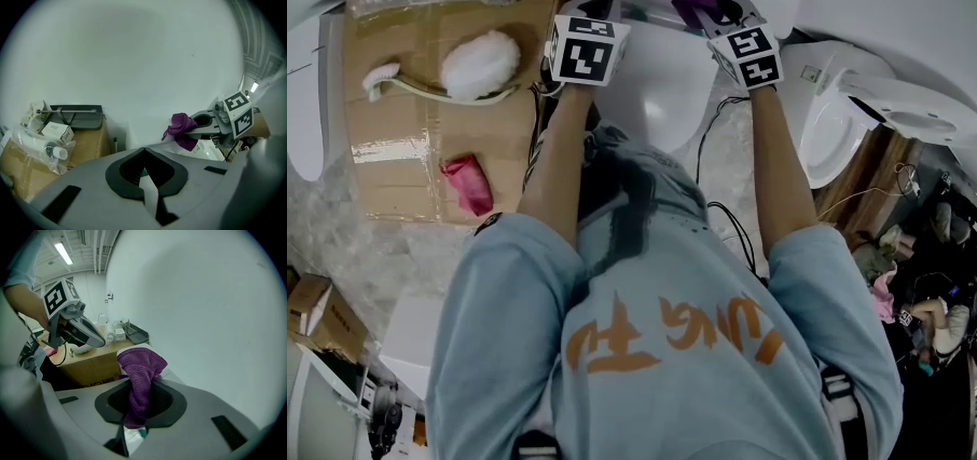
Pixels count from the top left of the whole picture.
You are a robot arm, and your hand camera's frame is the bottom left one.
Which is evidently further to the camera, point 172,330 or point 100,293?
point 100,293

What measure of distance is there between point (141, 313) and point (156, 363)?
0.404m

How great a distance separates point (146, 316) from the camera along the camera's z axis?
39.1 cm

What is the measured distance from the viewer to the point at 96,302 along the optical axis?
2313 millimetres

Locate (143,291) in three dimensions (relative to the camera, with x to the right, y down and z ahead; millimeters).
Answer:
(-2, -325, 361)

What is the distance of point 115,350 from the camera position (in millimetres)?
337

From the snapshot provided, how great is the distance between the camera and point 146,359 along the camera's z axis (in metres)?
0.100

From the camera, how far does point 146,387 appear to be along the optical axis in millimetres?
80

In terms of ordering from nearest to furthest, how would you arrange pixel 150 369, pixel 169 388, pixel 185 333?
pixel 169 388 < pixel 150 369 < pixel 185 333

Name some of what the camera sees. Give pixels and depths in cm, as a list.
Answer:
- purple cloth [142,362]: 9.6 cm

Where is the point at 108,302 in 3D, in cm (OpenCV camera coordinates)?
(-93.6, -112.1, 157.3)

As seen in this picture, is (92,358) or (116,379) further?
(116,379)

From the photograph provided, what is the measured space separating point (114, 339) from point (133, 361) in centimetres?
36.2

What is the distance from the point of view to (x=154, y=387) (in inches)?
3.21

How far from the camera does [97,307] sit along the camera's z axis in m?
2.433

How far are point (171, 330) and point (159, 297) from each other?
0.538 ft

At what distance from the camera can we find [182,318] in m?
0.217

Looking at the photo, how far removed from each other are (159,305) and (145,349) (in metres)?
0.274
